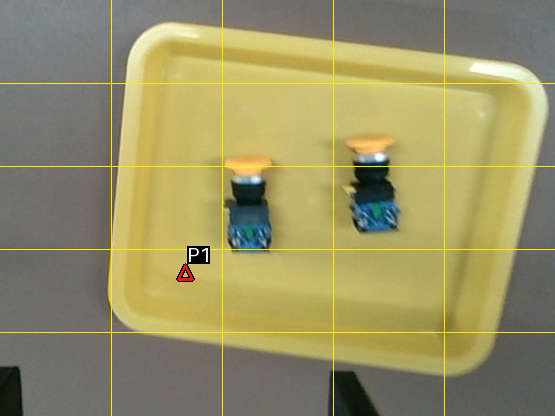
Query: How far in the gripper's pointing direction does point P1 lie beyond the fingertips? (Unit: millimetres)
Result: The fingertips would draw even with point P1 after a forward move of 316 mm.
